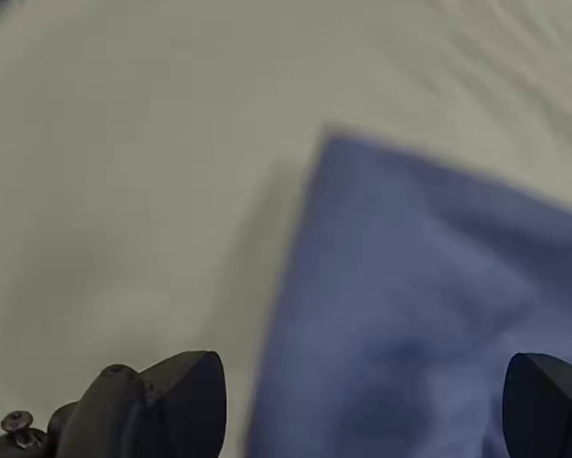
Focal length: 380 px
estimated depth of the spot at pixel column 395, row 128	234 millimetres
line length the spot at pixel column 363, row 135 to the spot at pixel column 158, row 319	168 millimetres
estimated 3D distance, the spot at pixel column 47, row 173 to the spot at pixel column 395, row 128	242 millimetres
